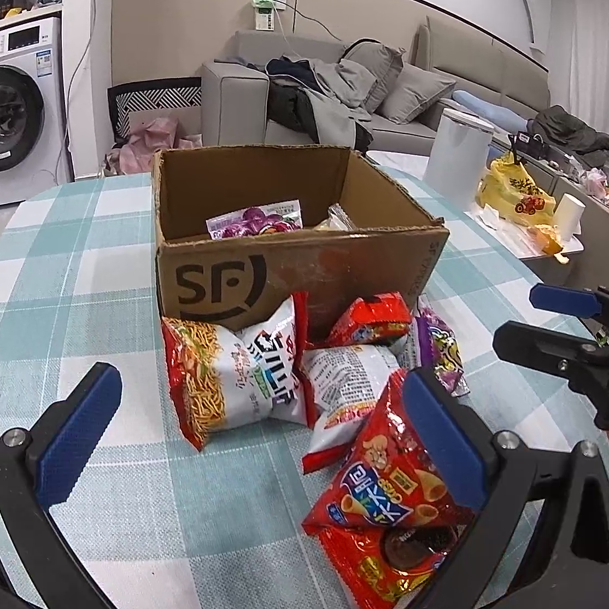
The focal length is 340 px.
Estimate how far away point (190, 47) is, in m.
1.690
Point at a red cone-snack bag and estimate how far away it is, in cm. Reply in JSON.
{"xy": [385, 479], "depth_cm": 12.7}
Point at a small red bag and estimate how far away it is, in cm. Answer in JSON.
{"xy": [374, 317], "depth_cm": 21.1}
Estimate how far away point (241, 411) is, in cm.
18.8
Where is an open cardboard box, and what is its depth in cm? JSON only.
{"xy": [303, 265], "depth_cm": 21.3}
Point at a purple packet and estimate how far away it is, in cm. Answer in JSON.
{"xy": [257, 219], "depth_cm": 28.6}
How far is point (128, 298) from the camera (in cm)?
30.3
